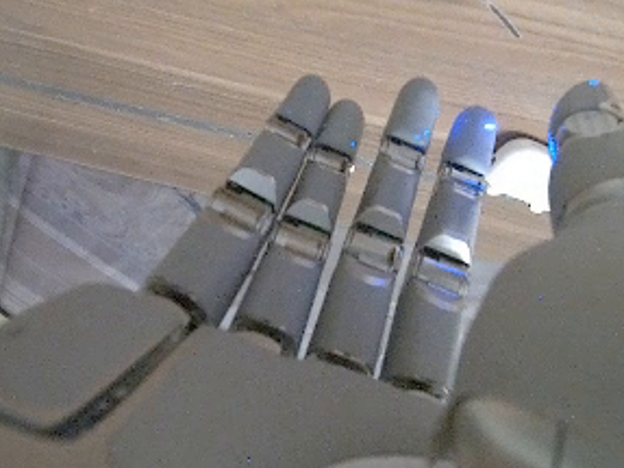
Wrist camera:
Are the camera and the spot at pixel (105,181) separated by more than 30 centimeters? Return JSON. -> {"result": true}
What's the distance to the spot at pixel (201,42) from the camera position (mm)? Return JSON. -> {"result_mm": 279}
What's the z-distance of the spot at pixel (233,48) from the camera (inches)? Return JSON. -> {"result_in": 10.8}
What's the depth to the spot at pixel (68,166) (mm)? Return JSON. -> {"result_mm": 695}
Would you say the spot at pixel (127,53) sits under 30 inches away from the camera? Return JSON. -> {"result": true}
